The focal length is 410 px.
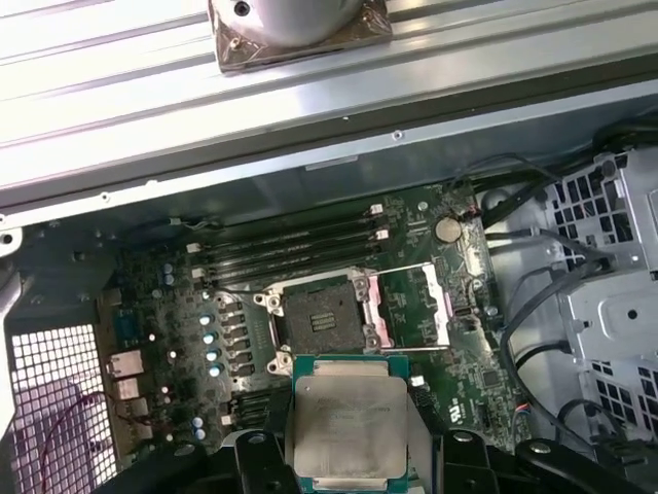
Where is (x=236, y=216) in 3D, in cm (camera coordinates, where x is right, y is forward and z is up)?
(-7.3, 33.3, 2.9)

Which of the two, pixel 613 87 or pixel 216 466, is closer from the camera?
pixel 216 466

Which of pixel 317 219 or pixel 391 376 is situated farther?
pixel 317 219

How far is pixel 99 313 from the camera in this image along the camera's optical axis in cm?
30.4

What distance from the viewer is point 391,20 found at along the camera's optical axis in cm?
36.9

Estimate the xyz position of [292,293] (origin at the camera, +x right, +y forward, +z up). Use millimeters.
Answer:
(-27, 329, -34)

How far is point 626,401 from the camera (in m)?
0.29

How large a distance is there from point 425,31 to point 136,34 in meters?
0.27

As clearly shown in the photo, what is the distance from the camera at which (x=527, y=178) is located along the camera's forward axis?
346 mm

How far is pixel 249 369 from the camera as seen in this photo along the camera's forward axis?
321 millimetres

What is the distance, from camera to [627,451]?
251 mm

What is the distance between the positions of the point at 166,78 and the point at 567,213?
0.36 meters

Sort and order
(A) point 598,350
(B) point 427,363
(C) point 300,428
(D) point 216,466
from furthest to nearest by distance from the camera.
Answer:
(B) point 427,363
(A) point 598,350
(C) point 300,428
(D) point 216,466

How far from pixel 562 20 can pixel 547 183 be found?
15.5cm

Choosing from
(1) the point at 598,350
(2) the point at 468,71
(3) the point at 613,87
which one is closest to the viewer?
(3) the point at 613,87

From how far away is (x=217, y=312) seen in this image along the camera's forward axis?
33.0 cm

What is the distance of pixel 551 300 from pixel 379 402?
0.25 m

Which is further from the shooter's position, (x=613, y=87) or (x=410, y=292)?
(x=410, y=292)

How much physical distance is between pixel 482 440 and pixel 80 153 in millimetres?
393

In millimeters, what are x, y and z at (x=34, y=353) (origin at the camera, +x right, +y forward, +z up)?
(-170, 235, -59)

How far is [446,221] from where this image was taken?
1.073ft

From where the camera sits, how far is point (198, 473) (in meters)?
0.10

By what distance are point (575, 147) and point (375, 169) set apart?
178 millimetres
